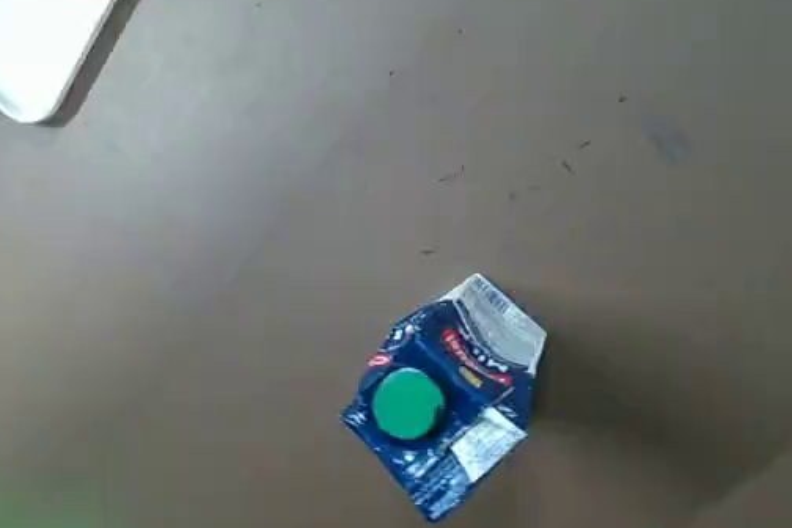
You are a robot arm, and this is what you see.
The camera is 46 cm above the tabletop.
